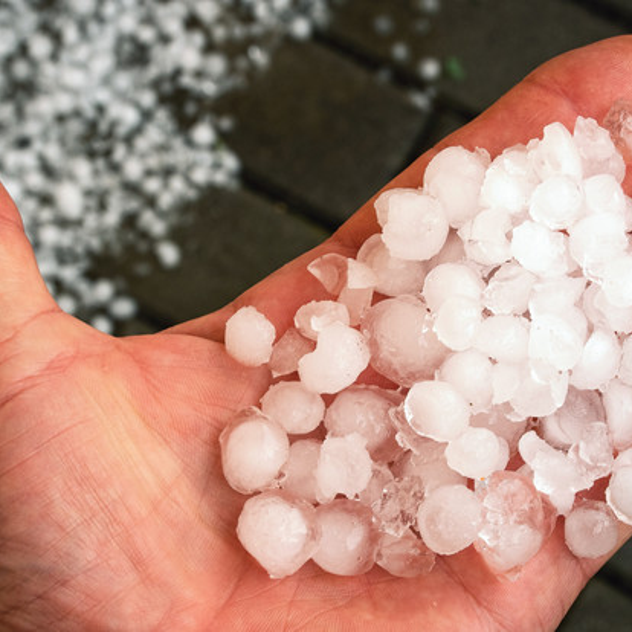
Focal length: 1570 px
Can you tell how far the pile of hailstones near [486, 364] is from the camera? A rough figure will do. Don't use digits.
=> Twenty-nine centimetres
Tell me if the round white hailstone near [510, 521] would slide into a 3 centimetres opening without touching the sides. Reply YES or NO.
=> YES
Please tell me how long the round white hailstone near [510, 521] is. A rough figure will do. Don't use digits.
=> Two centimetres
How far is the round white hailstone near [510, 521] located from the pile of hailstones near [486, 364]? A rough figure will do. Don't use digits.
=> Three centimetres
